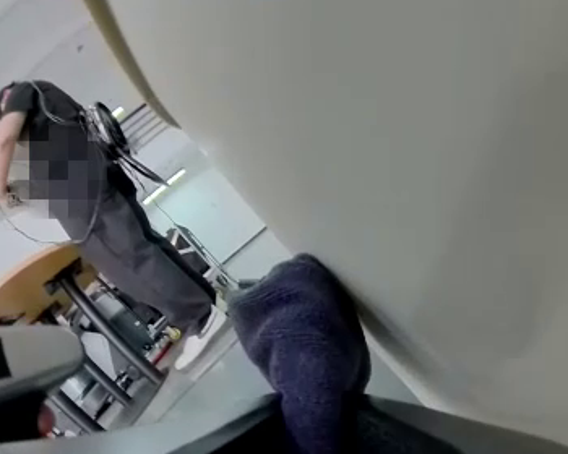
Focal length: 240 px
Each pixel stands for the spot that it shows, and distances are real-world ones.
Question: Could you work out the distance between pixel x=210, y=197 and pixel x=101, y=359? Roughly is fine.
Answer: 4.5 meters

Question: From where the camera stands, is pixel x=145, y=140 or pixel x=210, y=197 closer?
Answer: Pixel x=145, y=140

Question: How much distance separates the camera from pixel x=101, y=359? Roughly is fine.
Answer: 1.4 meters

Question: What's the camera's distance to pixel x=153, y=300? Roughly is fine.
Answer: 0.9 meters

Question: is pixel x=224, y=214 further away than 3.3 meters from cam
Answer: Yes

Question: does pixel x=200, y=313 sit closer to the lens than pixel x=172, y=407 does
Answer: No

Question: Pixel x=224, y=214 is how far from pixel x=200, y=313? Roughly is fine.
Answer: 4.9 meters

